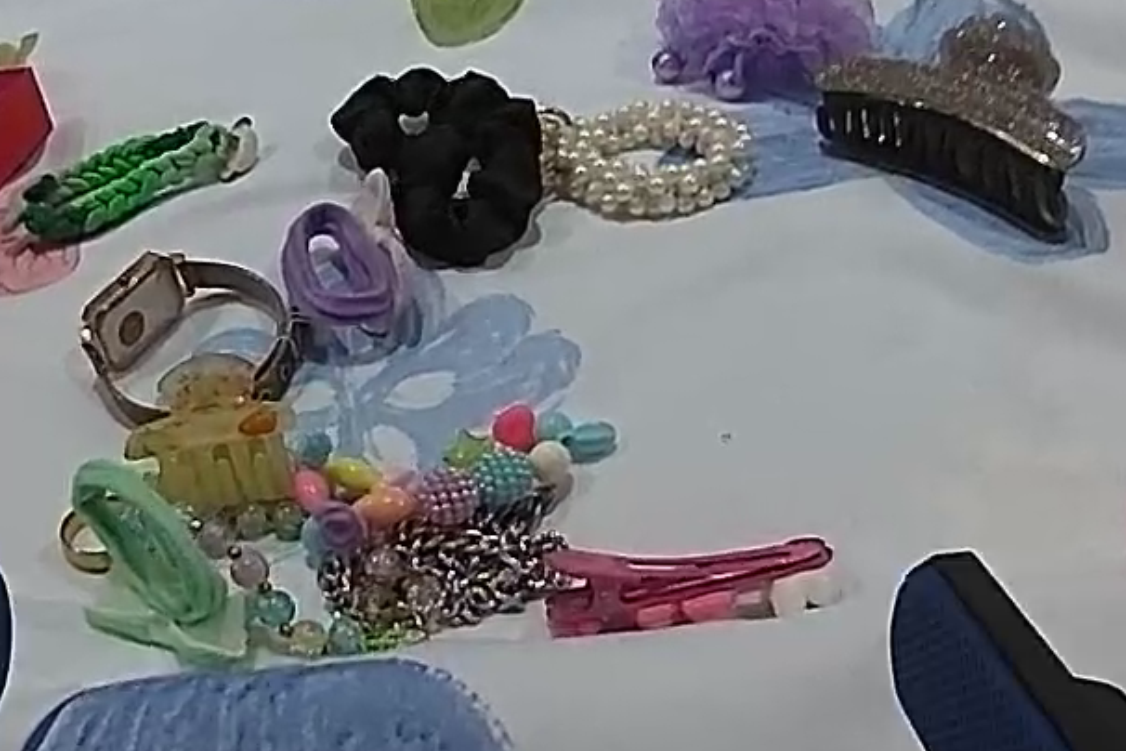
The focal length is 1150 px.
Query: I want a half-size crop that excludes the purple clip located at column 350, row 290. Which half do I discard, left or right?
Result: left
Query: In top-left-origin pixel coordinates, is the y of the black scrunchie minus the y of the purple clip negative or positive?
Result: negative
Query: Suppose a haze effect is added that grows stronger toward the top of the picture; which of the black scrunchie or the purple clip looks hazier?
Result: the black scrunchie
